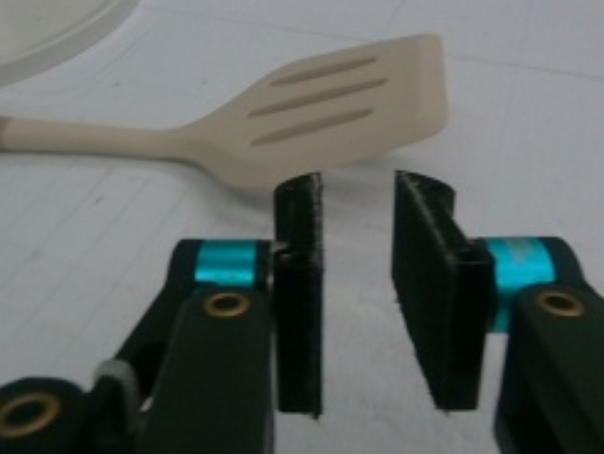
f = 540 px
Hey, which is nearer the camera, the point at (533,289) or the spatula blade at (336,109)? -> The point at (533,289).
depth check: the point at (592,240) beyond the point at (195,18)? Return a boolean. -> False
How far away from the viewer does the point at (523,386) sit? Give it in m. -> About 0.070 m.
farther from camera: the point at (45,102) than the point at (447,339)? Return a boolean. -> True
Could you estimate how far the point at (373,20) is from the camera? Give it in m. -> About 0.299 m.
